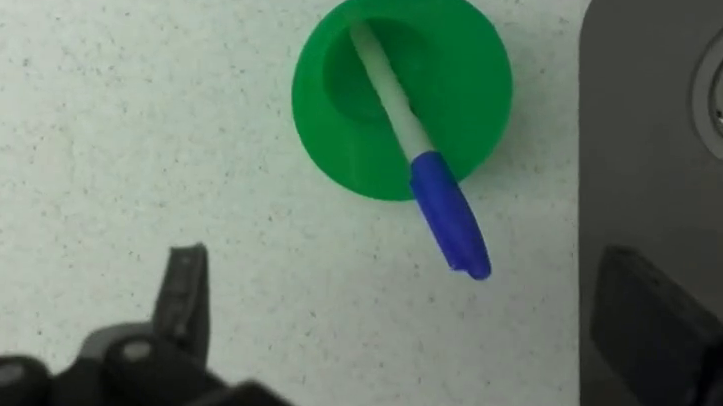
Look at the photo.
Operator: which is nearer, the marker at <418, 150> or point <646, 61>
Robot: Closer: the marker at <418, 150>
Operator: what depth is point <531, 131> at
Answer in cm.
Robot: Maybe 36.2 cm.
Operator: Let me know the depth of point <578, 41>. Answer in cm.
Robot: Somewhere near 35.3 cm.
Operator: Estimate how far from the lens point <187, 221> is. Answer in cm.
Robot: Around 35.6 cm.
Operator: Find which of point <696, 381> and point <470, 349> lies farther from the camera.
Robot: Point <470, 349> is the farther one.
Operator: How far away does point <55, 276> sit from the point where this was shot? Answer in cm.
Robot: Its depth is about 35.6 cm.
